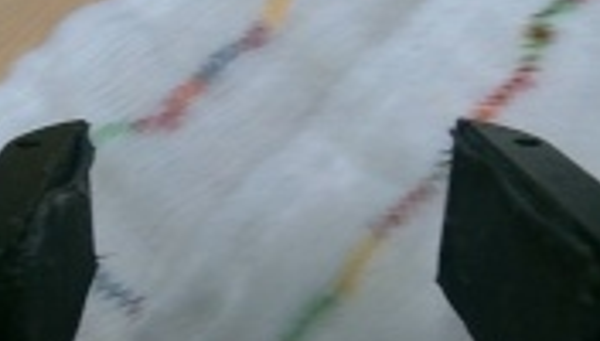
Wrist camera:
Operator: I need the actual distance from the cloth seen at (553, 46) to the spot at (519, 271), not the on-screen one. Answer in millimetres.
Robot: 76 mm
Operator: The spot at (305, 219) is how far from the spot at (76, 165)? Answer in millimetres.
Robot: 50 mm
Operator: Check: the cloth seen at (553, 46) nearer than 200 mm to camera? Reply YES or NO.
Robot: YES
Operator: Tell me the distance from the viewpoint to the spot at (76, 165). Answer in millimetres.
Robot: 95 mm
